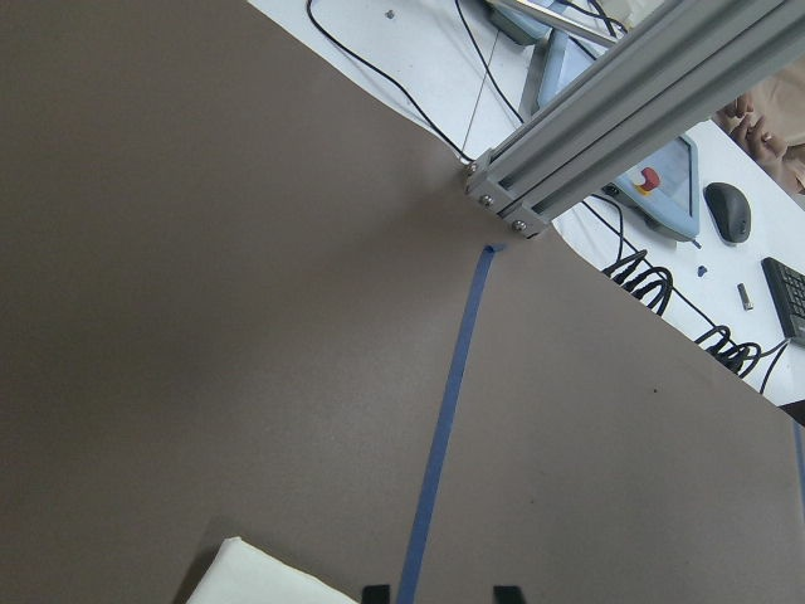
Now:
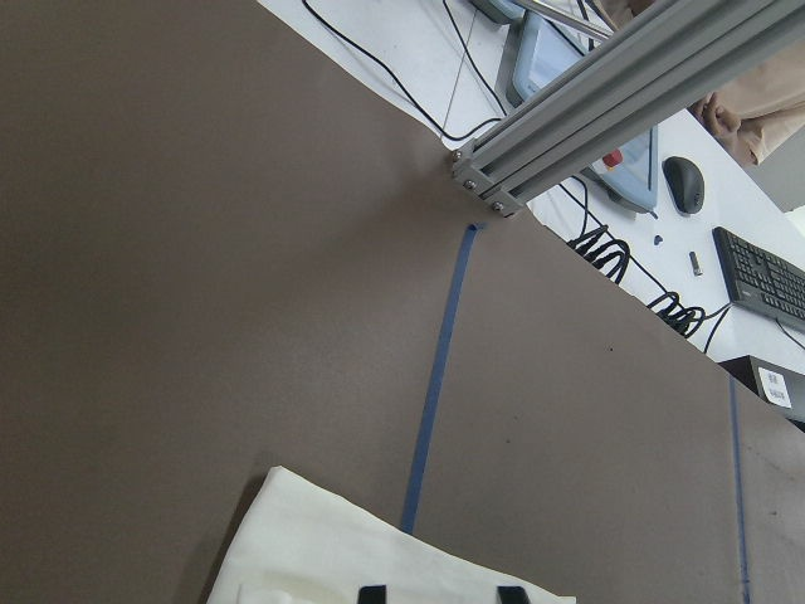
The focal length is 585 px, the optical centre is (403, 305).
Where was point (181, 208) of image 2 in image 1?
[135, 220]
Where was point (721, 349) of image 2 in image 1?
[779, 390]
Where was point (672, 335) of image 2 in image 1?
[724, 374]
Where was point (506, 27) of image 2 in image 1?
[530, 48]
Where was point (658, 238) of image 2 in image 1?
[702, 269]
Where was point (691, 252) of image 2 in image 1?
[739, 284]
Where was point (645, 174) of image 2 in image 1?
[686, 200]
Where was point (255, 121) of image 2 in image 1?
[234, 126]
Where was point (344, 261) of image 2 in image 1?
[333, 285]
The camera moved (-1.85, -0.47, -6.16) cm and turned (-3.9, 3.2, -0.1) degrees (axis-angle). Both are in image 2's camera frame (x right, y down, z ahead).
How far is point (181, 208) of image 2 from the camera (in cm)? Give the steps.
Match in image 1: (135, 220)
Lens distortion: small
With the camera's turn undone = (135, 220) rotated by (3.9, -3.2, 0.1) degrees = (91, 175)
Disparity in x = 91 − 181 = -90 px
Pixels from centre = 91 − 403 = -312 px
Depth = (focal length × move right − pixels from centre × move ahead) ÷ disparity = (585 × (-1.85) − (-312) × (-6.16)) ÷ (-90) = (-1082.25 − 1921.92) ÷ (-90) = -3004.17 ÷ (-90) = 33.4 cm
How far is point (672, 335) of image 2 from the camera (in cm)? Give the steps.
Match in image 1: (724, 374)
Lens distortion: small
With the camera's turn undone = (724, 374) rotated by (3.9, -3.2, 0.1) degrees = (681, 333)
Disparity in x = 681 − 672 = 9 px, too small to triangulate
Depth ≈ 62.6 cm
